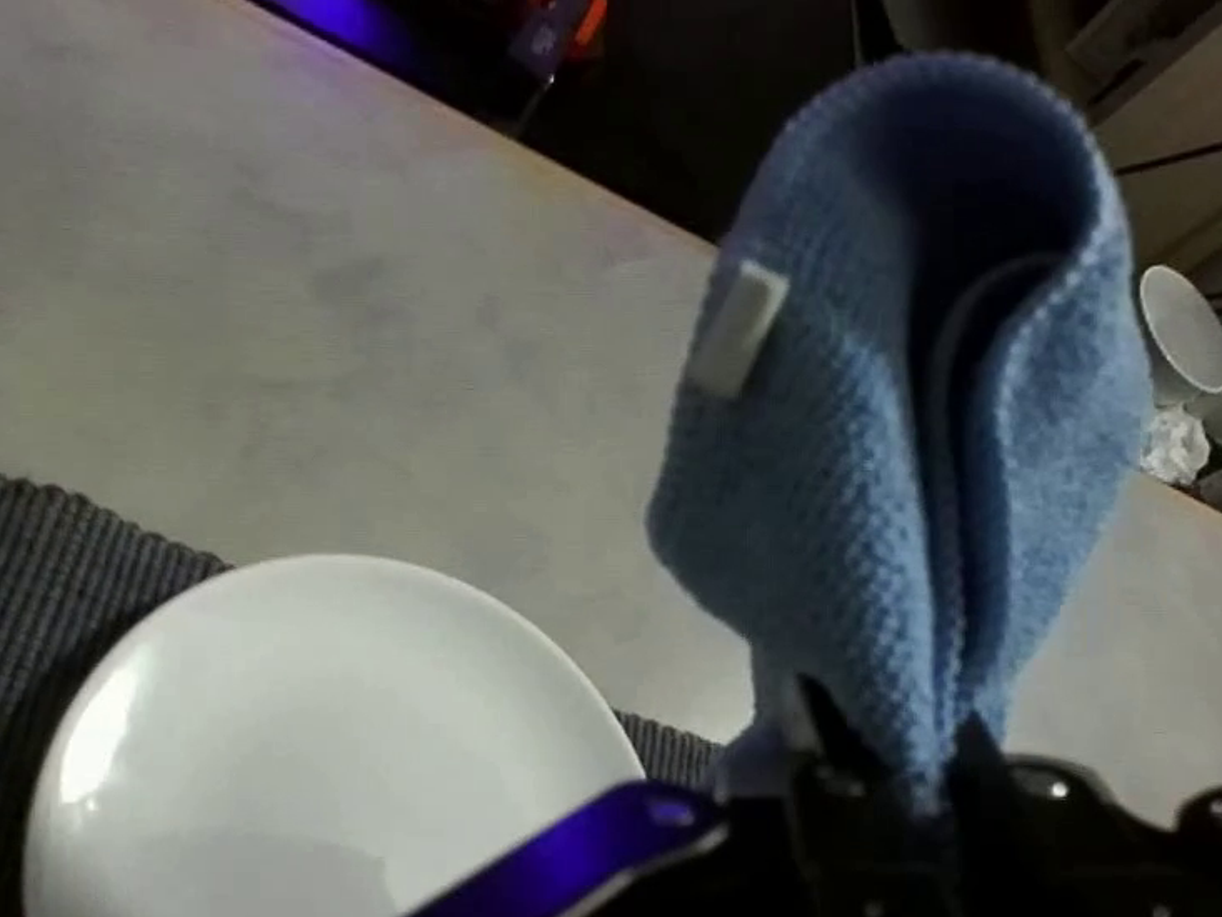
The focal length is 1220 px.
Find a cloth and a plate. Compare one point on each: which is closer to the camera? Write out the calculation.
Cloth: pixel (886, 489), depth ≈ 13.5 cm
Plate: pixel (337, 731), depth ≈ 26.0 cm
Comparison: 13.5 < 26.0
Closer: cloth
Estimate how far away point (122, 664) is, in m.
0.237
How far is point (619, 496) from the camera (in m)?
0.350
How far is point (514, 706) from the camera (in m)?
0.282
